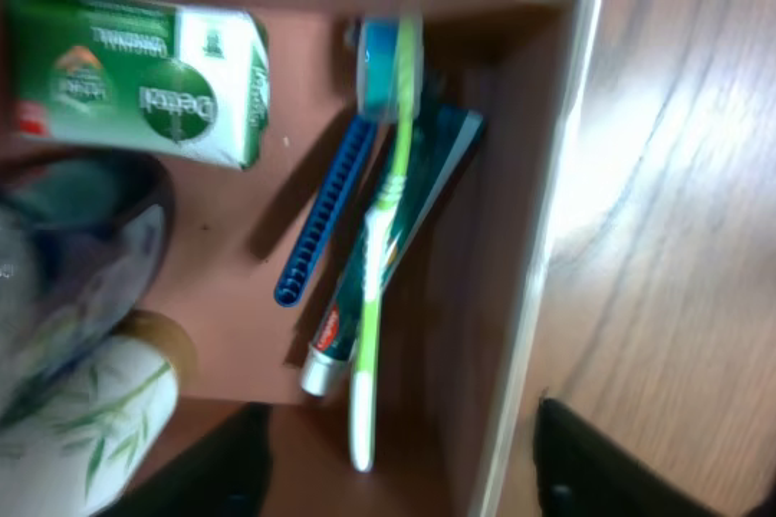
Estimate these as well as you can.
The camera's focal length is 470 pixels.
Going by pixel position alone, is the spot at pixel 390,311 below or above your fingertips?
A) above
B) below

A) above

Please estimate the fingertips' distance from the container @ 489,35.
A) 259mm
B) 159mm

B) 159mm

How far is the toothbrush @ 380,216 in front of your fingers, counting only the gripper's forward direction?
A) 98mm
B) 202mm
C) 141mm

A) 98mm

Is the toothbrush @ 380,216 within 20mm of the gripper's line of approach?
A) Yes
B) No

A) Yes

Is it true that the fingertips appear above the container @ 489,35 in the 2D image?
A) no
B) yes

A) no

